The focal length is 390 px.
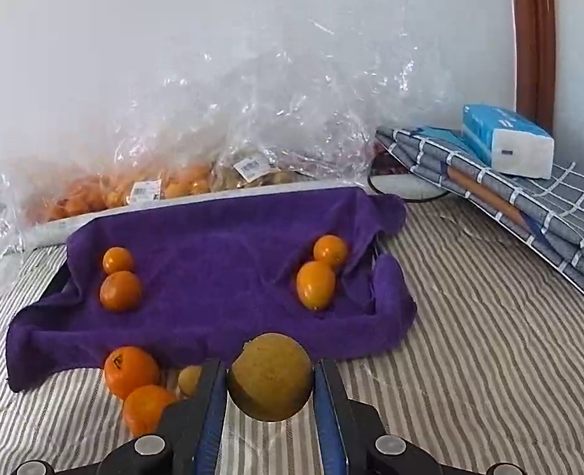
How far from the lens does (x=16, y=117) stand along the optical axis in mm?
538

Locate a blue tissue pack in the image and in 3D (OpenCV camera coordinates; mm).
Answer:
[508, 146], at (259, -112, 412)

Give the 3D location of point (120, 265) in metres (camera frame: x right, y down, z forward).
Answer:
(-0.180, 0.027, 0.384)

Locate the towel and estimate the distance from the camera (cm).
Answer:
(224, 258), 39.7 cm

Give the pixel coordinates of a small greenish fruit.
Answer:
(189,379)

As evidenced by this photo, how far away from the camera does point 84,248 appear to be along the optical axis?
40.9 cm

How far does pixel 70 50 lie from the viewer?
0.499 metres

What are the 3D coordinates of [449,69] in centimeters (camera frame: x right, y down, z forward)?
(26.2, -28.1, 57.0)

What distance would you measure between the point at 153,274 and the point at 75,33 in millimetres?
423

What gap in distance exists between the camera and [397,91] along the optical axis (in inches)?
14.71

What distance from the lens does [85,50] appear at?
50.5 cm

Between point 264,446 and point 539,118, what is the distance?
0.670m

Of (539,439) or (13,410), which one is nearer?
(539,439)

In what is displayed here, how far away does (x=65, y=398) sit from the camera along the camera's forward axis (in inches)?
10.59

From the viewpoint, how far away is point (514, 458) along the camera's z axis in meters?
0.188

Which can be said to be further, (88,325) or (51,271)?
(51,271)

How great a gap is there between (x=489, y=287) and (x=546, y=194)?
17.8 centimetres

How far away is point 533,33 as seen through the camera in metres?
0.503

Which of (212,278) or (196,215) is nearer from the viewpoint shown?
(212,278)

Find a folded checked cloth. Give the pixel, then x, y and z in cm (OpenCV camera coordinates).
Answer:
(549,213), at (24.3, -2.7, 31.2)

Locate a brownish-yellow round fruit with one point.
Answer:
(270, 377)

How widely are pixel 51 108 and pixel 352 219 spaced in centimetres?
52.1
